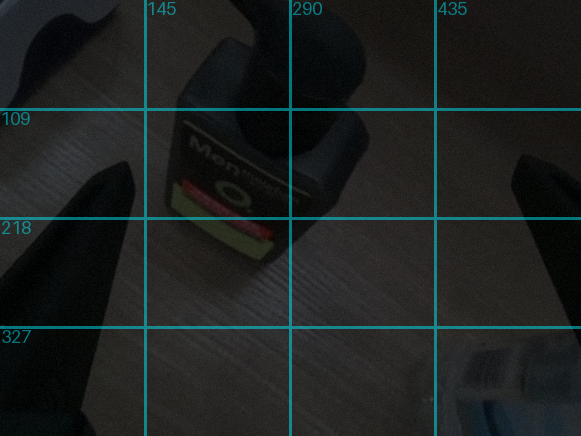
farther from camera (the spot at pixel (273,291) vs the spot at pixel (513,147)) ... The spot at pixel (513,147)
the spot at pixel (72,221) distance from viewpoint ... 9.7cm
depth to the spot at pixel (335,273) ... 26.2cm
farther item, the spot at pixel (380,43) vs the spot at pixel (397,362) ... The spot at pixel (380,43)
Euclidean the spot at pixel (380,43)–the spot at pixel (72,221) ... 26.2cm
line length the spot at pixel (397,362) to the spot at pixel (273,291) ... 7.5cm
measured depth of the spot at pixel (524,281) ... 28.8cm
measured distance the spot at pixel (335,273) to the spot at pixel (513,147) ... 15.1cm
